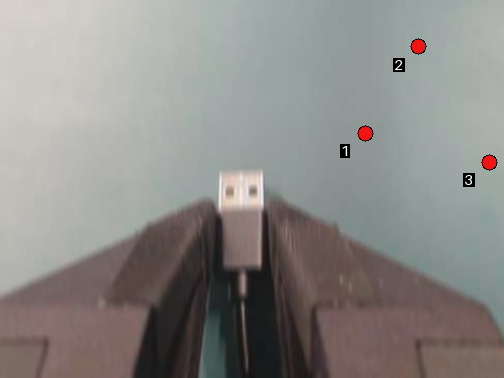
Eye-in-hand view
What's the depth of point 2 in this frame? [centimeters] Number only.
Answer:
19.6
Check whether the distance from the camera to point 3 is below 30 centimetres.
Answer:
Yes.
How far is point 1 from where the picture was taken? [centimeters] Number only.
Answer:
18.3
